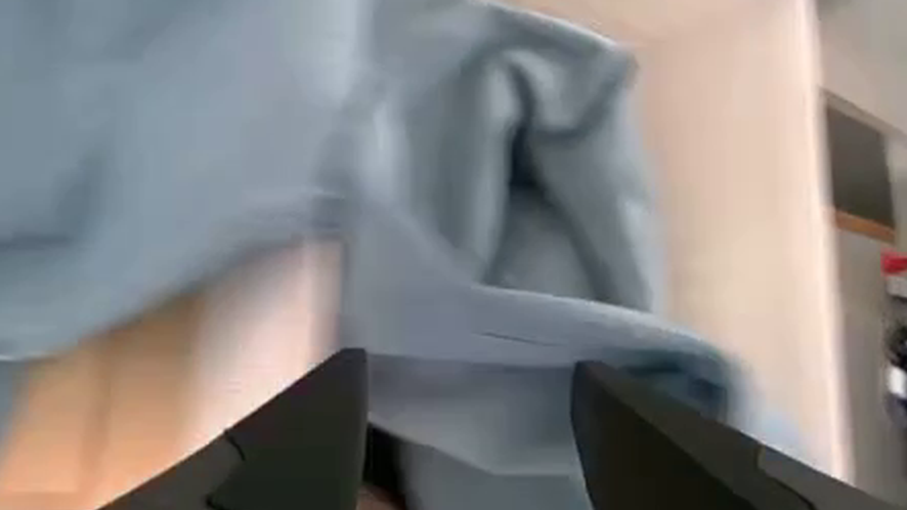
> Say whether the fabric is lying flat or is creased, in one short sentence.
The fabric is creased and bunched into folds.
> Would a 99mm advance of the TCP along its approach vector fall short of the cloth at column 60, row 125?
Yes
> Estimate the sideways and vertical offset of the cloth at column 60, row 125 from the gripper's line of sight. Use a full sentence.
The in-plane displacement between the gripper axis and the cloth at column 60, row 125 amounts to 167mm to the left and 20mm up.
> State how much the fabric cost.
Can't tell from the photo.
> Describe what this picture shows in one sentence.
A blurry close-up shows two dark gripper fingers in front of a draped blue-grey cloth, with a pale wooden-looking surface around it.
